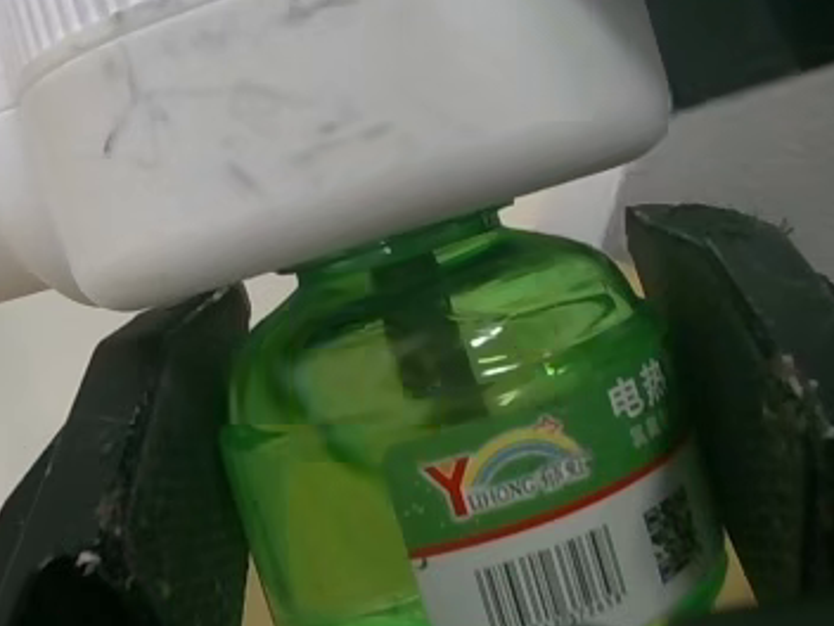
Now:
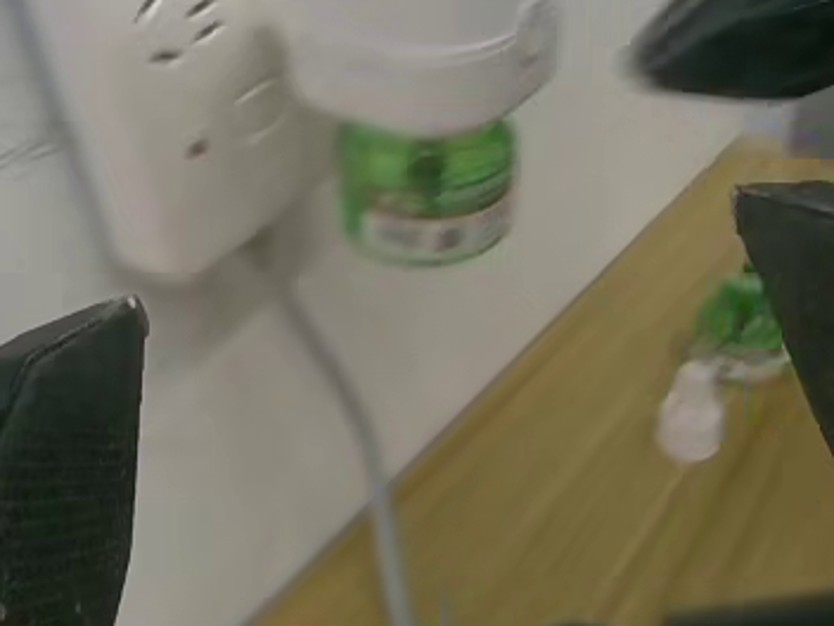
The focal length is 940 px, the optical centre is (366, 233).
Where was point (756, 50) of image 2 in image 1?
moved
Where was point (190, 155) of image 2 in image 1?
out of view
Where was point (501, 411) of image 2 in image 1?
hidden
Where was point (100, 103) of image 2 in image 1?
out of view
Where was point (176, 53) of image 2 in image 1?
out of view
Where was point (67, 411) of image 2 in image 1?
on the gripper
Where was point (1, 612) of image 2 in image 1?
on the gripper
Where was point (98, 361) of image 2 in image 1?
on the gripper
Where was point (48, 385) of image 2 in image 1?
on the gripper
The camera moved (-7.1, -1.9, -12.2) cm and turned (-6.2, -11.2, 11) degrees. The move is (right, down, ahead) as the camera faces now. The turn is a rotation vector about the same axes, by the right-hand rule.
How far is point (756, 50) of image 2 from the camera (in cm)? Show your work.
In image 1: it moved, so can't triangulate
Depth ≈ 17.2 cm
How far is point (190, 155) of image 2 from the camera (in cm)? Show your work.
In image 1: out of view, so can't triangulate
Depth ≈ 22.5 cm
